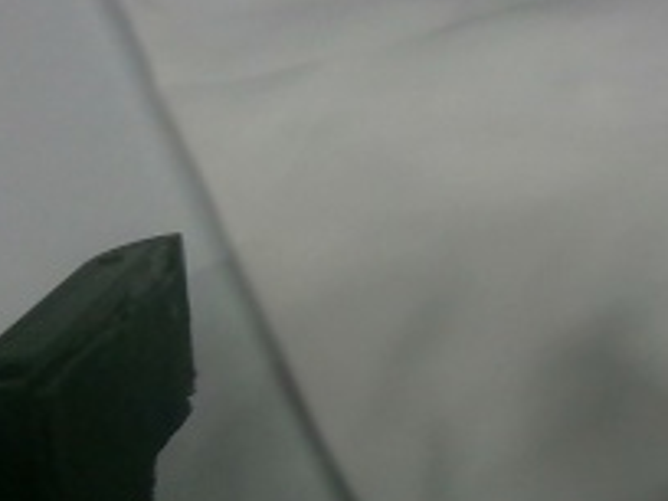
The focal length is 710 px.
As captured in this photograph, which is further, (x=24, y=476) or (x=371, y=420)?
(x=371, y=420)

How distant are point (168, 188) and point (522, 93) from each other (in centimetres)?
7.2

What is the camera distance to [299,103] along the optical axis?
0.141 metres

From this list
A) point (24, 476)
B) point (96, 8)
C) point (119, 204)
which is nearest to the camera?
point (24, 476)

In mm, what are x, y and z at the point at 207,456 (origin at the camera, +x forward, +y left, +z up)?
(108, 19, -31)

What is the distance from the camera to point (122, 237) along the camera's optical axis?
126mm

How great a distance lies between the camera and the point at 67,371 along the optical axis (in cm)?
6.9

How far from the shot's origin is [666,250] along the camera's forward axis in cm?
12.6

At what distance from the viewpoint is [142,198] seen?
0.428ft

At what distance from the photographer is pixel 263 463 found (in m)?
0.108

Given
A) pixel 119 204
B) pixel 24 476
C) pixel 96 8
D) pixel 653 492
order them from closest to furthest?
pixel 24 476 < pixel 653 492 < pixel 119 204 < pixel 96 8

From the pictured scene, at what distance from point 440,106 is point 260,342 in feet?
0.197

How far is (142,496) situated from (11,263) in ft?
0.193

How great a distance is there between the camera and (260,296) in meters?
0.121

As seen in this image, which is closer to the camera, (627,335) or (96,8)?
(627,335)

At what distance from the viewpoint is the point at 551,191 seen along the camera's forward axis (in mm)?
131

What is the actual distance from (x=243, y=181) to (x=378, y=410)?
0.049 meters

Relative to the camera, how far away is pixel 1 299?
0.396ft

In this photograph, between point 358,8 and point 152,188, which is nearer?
point 152,188

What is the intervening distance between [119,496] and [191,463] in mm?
32

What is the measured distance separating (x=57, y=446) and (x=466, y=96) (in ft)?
0.343

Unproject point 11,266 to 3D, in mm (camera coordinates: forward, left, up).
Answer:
(123, 53, -3)

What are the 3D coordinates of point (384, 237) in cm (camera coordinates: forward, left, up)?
(12.7, -0.9, 0.2)
